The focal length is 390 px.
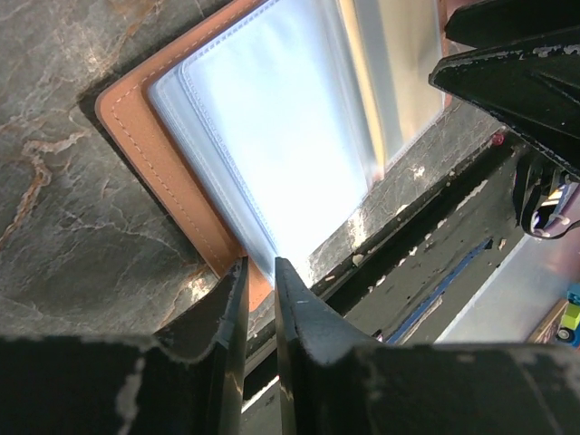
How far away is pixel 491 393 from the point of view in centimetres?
3.1

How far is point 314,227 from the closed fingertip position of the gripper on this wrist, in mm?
29

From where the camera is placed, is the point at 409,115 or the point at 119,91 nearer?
the point at 119,91

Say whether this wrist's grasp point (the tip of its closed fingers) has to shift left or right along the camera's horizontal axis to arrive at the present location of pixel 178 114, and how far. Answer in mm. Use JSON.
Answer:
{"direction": "left", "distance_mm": 20}

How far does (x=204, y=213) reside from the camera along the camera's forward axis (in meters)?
0.129

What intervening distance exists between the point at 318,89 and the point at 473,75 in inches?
2.76

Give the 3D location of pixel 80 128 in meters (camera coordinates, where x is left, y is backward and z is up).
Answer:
(0.056, -0.100, 0.024)

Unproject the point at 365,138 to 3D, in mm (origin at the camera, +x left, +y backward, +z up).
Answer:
(-32, -171, 34)

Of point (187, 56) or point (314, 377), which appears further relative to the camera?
point (187, 56)

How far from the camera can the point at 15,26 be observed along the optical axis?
8.5 centimetres

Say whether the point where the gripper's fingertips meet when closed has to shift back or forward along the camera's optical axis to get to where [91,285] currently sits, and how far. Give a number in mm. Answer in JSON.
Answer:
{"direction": "back", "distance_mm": 33}

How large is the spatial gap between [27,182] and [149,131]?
0.111ft

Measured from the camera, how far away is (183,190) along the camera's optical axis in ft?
0.399

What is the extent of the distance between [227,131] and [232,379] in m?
0.072

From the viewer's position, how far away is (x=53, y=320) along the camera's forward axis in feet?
0.366

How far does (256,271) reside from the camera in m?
0.153

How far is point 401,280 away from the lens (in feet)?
0.839

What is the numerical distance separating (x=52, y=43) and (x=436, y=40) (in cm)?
16.1

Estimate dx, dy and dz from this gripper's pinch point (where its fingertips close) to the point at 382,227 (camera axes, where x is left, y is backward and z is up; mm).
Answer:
(-67, -94, 13)

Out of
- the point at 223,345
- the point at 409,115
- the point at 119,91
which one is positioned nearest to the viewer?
the point at 223,345

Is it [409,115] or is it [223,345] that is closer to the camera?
[223,345]

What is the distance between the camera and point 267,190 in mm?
140

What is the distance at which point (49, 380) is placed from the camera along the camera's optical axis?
0.098ft

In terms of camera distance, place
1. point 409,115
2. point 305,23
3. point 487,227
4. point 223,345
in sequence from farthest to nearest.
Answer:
point 487,227 > point 409,115 > point 305,23 > point 223,345

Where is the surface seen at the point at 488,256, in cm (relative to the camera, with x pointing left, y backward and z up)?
(-16.8, -34.4, -3.3)

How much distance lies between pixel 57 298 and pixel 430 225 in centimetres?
22.4

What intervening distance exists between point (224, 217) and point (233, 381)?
63 millimetres
